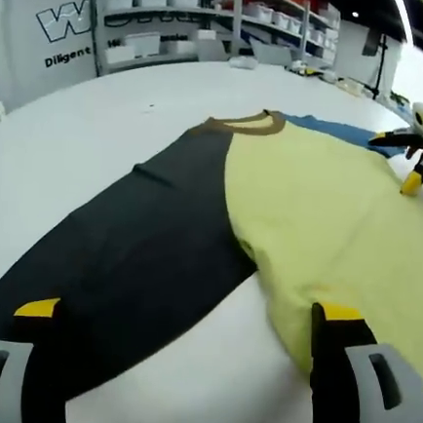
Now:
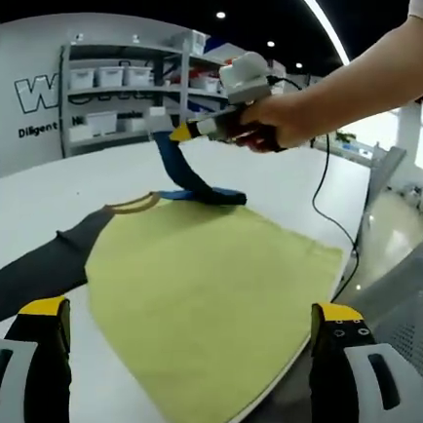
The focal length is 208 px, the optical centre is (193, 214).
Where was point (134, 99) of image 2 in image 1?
[178, 22]
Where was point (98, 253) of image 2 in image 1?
[257, 221]
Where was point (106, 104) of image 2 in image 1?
[147, 26]
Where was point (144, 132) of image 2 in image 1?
[193, 54]
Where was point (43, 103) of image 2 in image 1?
[72, 30]
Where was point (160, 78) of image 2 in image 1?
[207, 2]
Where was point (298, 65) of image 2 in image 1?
[355, 14]
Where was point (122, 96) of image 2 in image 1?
[165, 19]
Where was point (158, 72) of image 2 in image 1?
out of view
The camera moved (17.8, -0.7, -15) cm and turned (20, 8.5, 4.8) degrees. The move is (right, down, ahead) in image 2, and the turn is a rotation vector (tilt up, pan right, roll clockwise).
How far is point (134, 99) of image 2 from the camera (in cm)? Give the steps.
Same point in image 1: (178, 22)
Lens distortion: too large to triangulate
Estimated depth ~ 257.4 cm
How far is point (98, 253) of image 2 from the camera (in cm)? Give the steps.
Same point in image 1: (257, 221)
Lens distortion: too large to triangulate
Estimated depth ~ 29.9 cm
